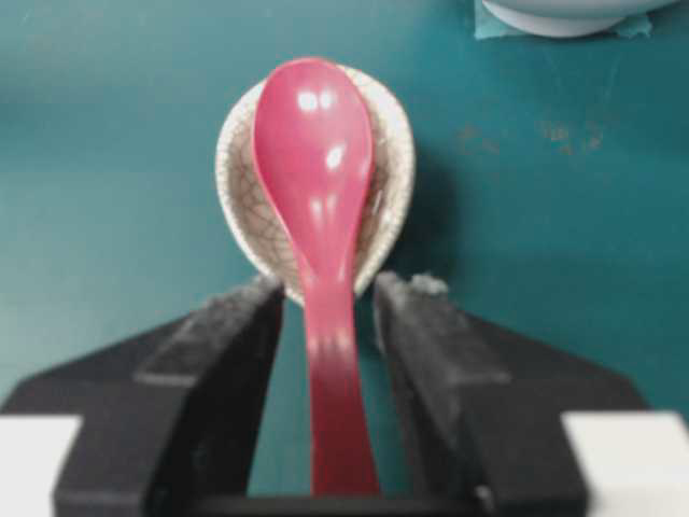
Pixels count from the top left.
spoon (x, y) - [314, 162]
point-to-point distance pixel [135, 237]–pixel [359, 129] - 9 cm
Euclidean distance pixel [44, 323] to pixel [188, 253] - 5 cm
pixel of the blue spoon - not in the image
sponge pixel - no sponge visible
